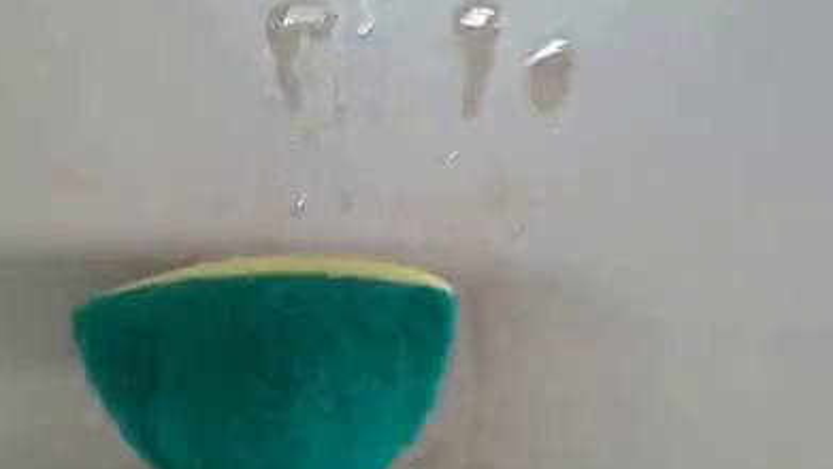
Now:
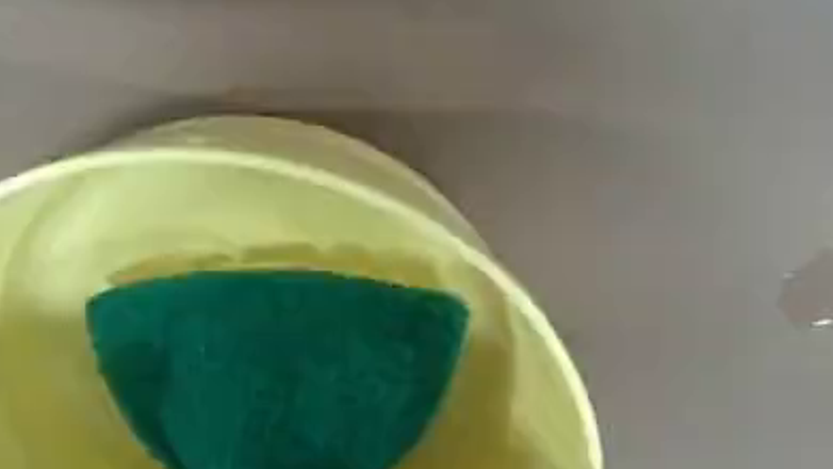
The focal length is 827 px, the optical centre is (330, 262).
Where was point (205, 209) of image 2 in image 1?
out of view
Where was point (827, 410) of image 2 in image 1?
out of view
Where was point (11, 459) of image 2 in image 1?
out of view
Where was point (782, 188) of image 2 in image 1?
out of view
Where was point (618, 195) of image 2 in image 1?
out of view
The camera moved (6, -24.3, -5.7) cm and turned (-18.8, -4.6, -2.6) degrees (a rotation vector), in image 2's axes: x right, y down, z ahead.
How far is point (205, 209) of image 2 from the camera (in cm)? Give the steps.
Match in image 1: out of view, so can't triangulate
Depth ≈ 15.3 cm
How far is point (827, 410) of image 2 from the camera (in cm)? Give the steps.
Match in image 1: out of view, so can't triangulate
Depth ≈ 17.0 cm
